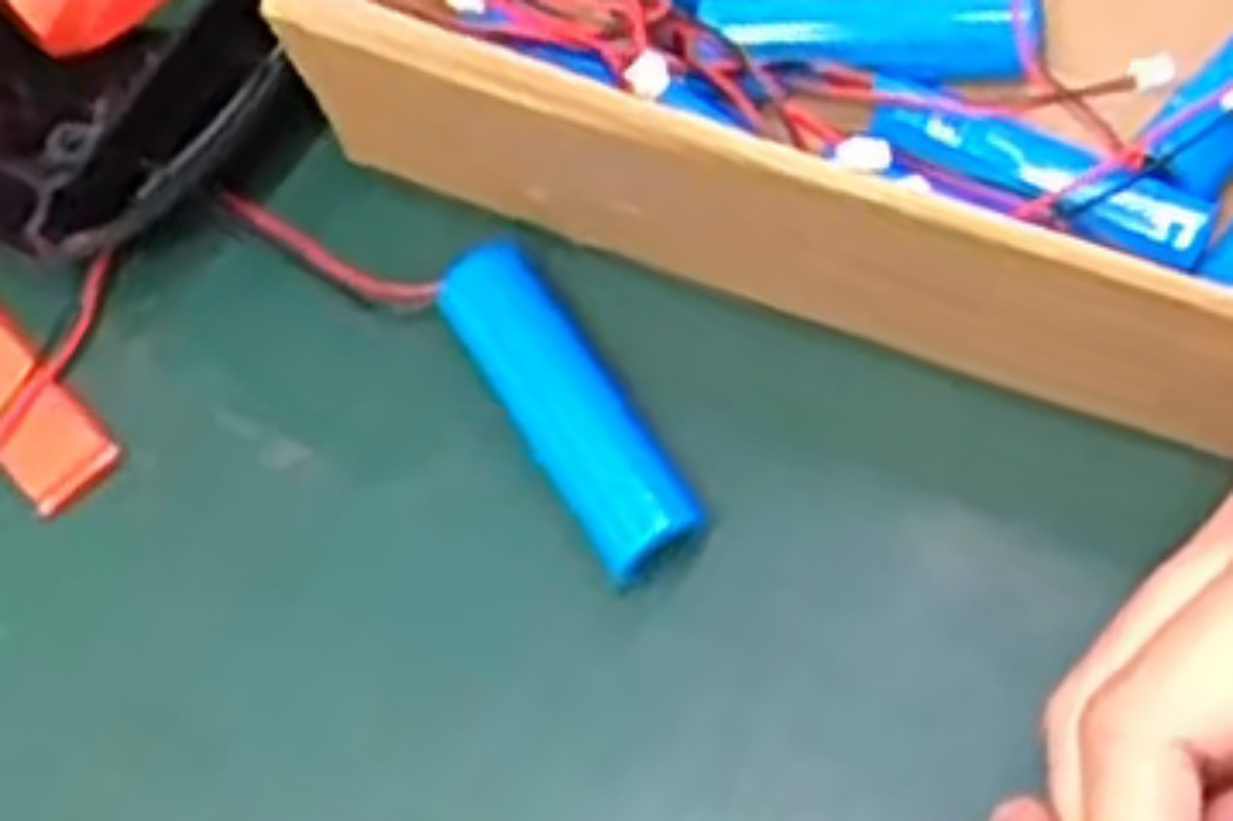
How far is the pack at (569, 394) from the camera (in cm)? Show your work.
Endpoints: (466, 252), (664, 557)
Physical span: about 6.6 cm
Apparent span = sqrt((664 - 466)^2 + (557 - 252)^2) = 364 px
Focal length: about 2030 px
Depth = focal length * physical span / apparent span = 2030 * 6.6 / 364 = 36.8 cm
